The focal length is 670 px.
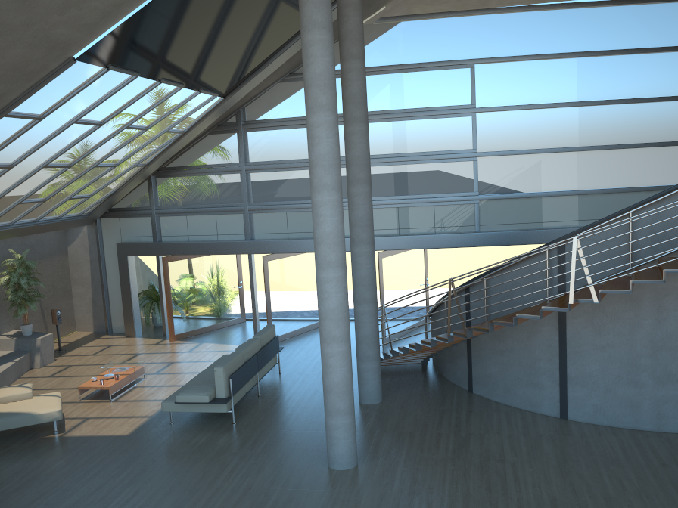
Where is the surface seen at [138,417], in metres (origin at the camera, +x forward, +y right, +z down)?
(10.65, -3.16, 2.59)

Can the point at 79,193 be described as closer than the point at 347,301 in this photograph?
No

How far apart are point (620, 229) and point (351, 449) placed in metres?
4.50

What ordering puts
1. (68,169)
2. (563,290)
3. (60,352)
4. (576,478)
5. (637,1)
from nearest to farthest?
1. (576,478)
2. (563,290)
3. (68,169)
4. (637,1)
5. (60,352)

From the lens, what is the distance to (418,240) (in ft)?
45.5

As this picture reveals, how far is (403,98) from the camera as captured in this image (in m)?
13.8

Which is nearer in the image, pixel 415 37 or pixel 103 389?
pixel 103 389

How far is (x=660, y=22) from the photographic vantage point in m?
13.3

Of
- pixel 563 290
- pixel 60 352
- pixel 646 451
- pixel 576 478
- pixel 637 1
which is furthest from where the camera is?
pixel 60 352

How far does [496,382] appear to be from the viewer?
33.9ft

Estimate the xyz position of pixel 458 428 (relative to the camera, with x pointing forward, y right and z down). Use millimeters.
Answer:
(9429, 1693, 2462)

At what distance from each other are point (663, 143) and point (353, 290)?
753 cm

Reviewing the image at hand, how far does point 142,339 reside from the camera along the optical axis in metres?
15.9

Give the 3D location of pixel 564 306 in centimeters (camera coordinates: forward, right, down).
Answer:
(818, 277, 64)

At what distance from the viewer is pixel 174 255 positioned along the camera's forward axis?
50.6ft

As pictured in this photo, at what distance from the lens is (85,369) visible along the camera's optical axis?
13618 millimetres

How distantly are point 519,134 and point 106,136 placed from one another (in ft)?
26.0

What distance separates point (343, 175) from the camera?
1426 centimetres

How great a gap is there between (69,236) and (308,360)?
7.53 m

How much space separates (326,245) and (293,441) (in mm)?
3070

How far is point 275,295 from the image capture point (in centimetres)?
1474

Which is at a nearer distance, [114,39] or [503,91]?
[114,39]

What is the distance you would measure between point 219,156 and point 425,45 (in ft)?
16.5
